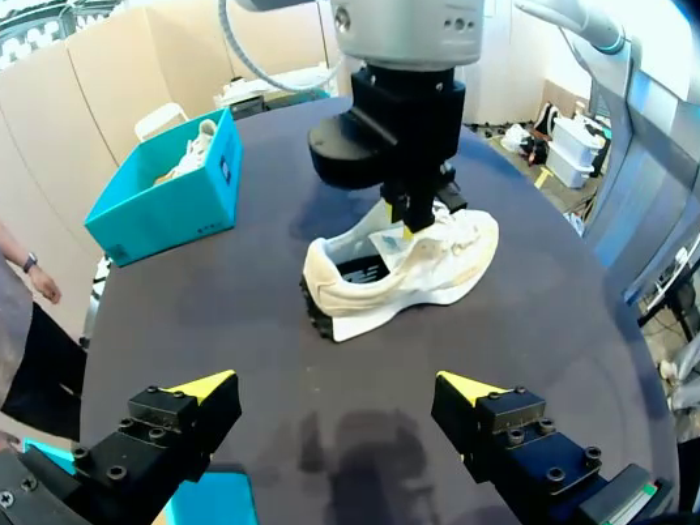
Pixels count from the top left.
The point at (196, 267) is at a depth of 427 mm.
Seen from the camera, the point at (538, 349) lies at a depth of 290 mm.
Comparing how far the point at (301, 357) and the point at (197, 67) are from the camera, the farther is the point at (197, 67).
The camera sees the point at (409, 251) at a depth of 273 mm.
